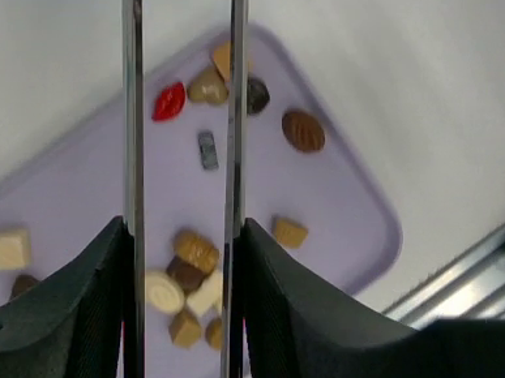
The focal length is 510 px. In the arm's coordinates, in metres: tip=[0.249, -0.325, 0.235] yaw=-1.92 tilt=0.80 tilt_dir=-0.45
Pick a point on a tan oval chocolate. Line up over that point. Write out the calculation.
Tan oval chocolate: pixel (206, 87)
Going straight down, the gripper lands at: (154, 169)
Error right in the picture ≈ 0.037 m
Error up in the picture ≈ 0.057 m
Picture right, in the arm's axes = (cos(yaw), sin(yaw)) = (cos(-1.92), sin(-1.92)) = (-0.342, -0.940)
Picture up, in the arm's axes = (-sin(yaw), cos(yaw)) = (0.940, -0.342)
Move = error right × picture right + error up × picture up = 0.037 × (-0.342, -0.940) + 0.057 × (0.940, -0.342) = (0.041, -0.054) m
Target = tip + move = (0.249, -0.325) + (0.041, -0.054) = (0.290, -0.379) m
Length of the move = √(0.041² + (-0.054)²) = 0.068 m
Lined up before moving (within 0.02 m)? 0.068 ≥ 0.02, so no
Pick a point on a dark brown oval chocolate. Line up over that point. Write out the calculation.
Dark brown oval chocolate: pixel (304, 133)
Going straight down, the gripper lands at: (154, 169)
Error right in the picture ≈ 0.107 m
Error up in the picture ≈ 0.025 m
Picture right, in the arm's axes = (cos(yaw), sin(yaw)) = (cos(-1.92), sin(-1.92)) = (-0.342, -0.940)
Picture up, in the arm's axes = (-sin(yaw), cos(yaw)) = (0.940, -0.342)
Move = error right × picture right + error up × picture up = 0.107 × (-0.342, -0.940) + 0.025 × (0.940, -0.342) = (-0.013, -0.109) m
Target = tip + move = (0.249, -0.325) + (-0.013, -0.109) = (0.236, -0.434) m
Length of the move = √((-0.013)² + (-0.109)²) = 0.110 m
Lined up before moving (within 0.02 m)? 0.110 ≥ 0.02, so no
